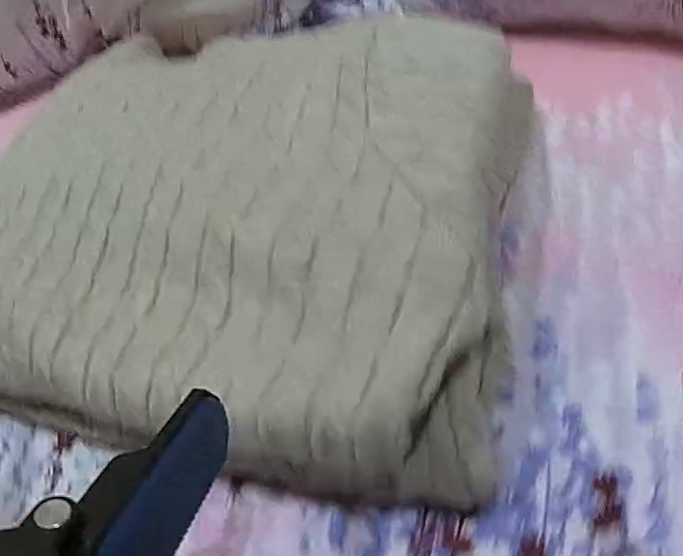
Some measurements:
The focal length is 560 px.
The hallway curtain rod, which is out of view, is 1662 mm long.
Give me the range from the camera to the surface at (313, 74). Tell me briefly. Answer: The camera is 9.1 in from the surface at (313, 74).
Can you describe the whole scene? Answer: A folded beige ribbed knit garment lies on a pink and white fabric surface with a blue and dark red floral-like print. A dark gripper finger reaches in from the lower left. More patterned fabric is bunched up along the top edge.
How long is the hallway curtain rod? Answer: The hallway curtain rod is 1662 mm long.
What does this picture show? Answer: It shows a neatly folded knit garment on printed fabric, with part of a gripper in front of it.
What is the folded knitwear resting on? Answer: It is resting on a patterned fabric surface.
